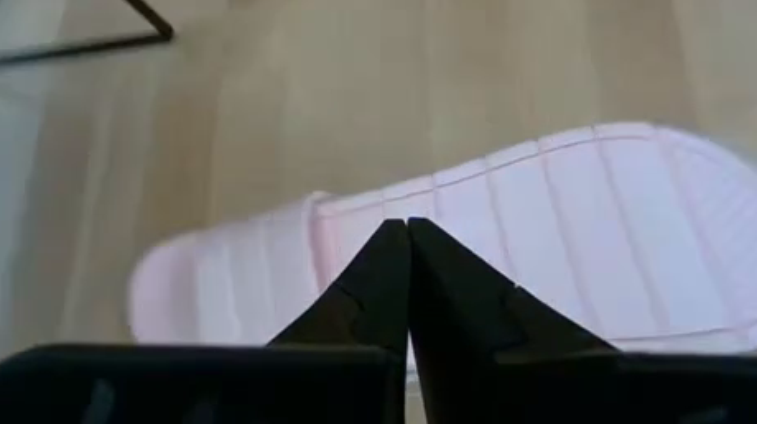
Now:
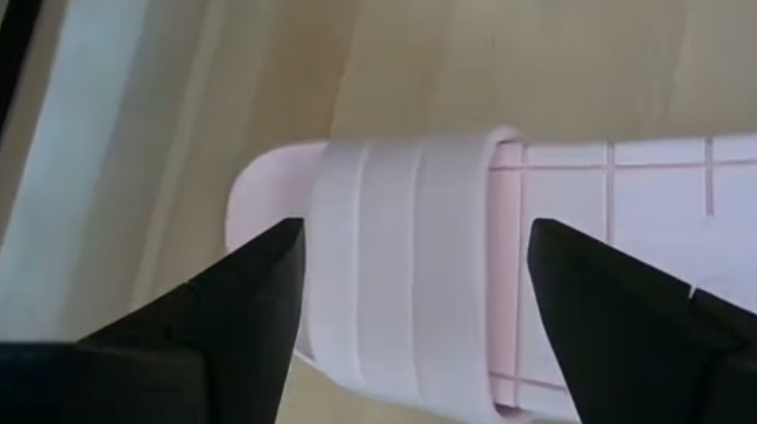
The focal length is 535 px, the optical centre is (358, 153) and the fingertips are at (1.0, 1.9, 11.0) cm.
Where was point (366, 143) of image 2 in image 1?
[229, 221]
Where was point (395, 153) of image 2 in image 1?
[249, 223]
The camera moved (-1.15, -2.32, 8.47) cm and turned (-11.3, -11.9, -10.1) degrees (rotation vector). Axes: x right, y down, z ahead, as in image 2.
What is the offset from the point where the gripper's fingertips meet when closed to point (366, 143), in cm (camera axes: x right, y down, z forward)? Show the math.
In image 1: (229, 221)
Lens distortion: small
Without the rotation = (229, 221) rotated by (11.3, 11.9, 10.1) degrees = (342, 101)
Disparity in y = 101 − 143 = -42 px
Pixels from centre = 101 − 153 = -52 px
Depth = (focal length × move down − pixels from centre × move ahead) ÷ disparity = (535 × (-2.32) − (-52) × 8.47) ÷ (-42) = (-1241.2 − (-440.44)) ÷ (-42) = -800.76 ÷ (-42) = 19.1 cm
Right of the camera = (x − centre x) × depth ÷ focal length = (366 − 358) × 19.1 ÷ 535 = 0.3 cm
Down from the camera = (y − centre y) × depth ÷ focal length = (143 − 153) × 19.1 ÷ 535 = -0.4 cm
From the fingertips = (right, down, depth) − fingertips = (0.3, -0.4, 19.1) − (1.0, 1.9, 11.0) = (-0.7, -2.3, 8.1) cm
Between the fingers? no
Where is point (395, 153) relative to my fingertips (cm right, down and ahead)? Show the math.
In image 1: (249, 223)
Lens distortion: small
Without the rotation = (249, 223) rotated by (11.3, 11.9, 10.1) degrees = (361, 107)
Disparity in y = 107 − 153 = -46 px
Pixels from centre = 107 − 153 = -46 px
Depth = (focal length × move down − pixels from centre × move ahead) ÷ disparity = (535 × (-2.32) − (-46) × 8.47) ÷ (-46) = (-1241.2 − (-389.62)) ÷ (-46) = -851.58 ÷ (-46) = 18.5 cm
Right of the camera = (x − centre x) × depth ÷ focal length = (395 − 358) × 18.5 ÷ 535 = 1.3 cm
Down from the camera = (y − centre y) × depth ÷ focal length = (153 − 153) × 18.5 ÷ 535 = 0.0 cm
From the fingertips = (right, down, depth) − fingertips = (1.3, 0.0, 18.5) − (1.0, 1.9, 11.0) = (0.3, -1.9, 7.5) cm
Between the fingers? no
